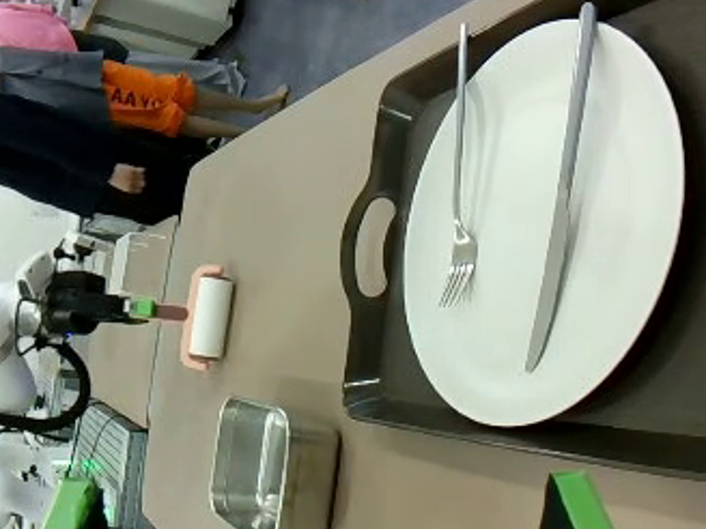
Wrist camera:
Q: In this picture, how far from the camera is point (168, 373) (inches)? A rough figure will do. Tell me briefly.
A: Point (168, 373) sits 47 inches from the camera.
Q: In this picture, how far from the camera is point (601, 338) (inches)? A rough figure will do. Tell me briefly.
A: Point (601, 338) sits 16 inches from the camera.
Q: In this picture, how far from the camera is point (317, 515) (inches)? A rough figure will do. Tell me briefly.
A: Point (317, 515) sits 26 inches from the camera.
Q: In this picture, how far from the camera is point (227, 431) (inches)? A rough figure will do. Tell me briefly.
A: Point (227, 431) sits 31 inches from the camera.
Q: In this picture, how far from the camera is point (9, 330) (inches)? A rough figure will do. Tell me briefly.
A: Point (9, 330) sits 41 inches from the camera.
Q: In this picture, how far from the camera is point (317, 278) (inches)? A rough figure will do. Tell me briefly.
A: Point (317, 278) sits 31 inches from the camera.
